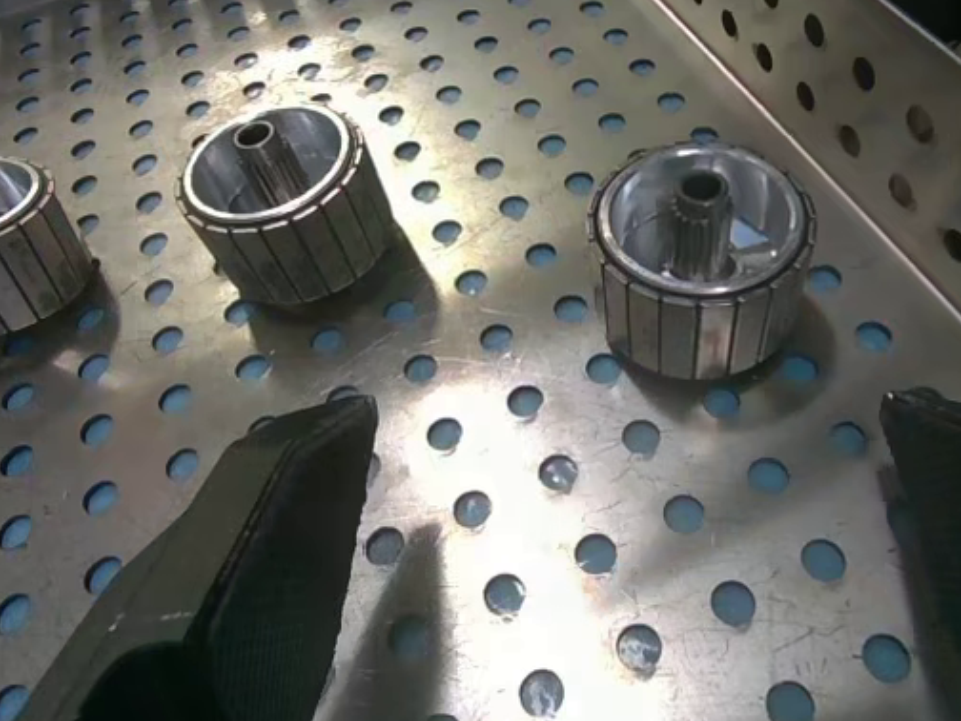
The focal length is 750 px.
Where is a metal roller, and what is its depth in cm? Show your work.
Pixel: (702, 229)
Edge pixels: (701, 145), (701, 378)
Span in the image = 378 - 145 = 233 px
Actual span ~ 3.9 cm
Depth = focal length * actual span / span in the image = 750 * 3.9 / 233 = 12.6 cm
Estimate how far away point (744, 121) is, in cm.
16.6
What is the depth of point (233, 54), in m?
0.208
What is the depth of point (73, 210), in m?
0.176
